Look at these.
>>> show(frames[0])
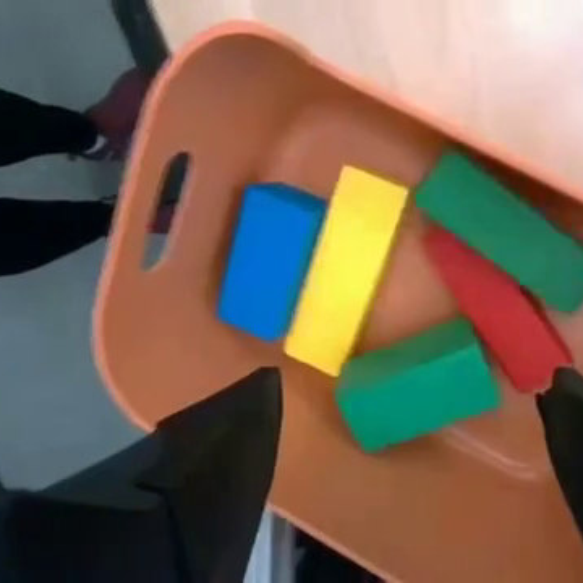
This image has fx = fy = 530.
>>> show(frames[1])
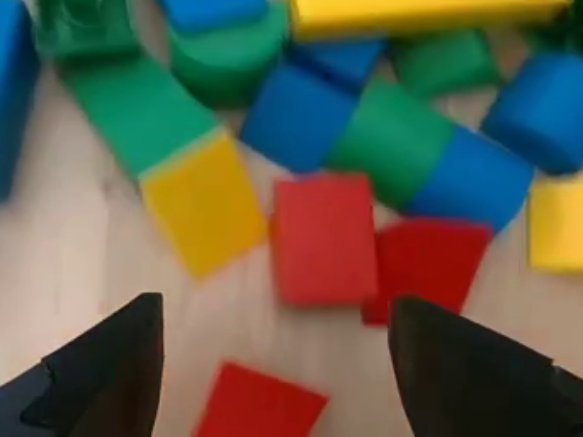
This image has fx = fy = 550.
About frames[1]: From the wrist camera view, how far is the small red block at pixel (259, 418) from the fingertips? 6.5 cm
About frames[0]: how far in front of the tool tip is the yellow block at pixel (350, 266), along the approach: 11.3 cm
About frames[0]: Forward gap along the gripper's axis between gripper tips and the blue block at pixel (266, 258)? 11.1 cm
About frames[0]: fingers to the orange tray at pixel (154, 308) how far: 13.6 cm
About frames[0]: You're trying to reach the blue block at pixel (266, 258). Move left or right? left
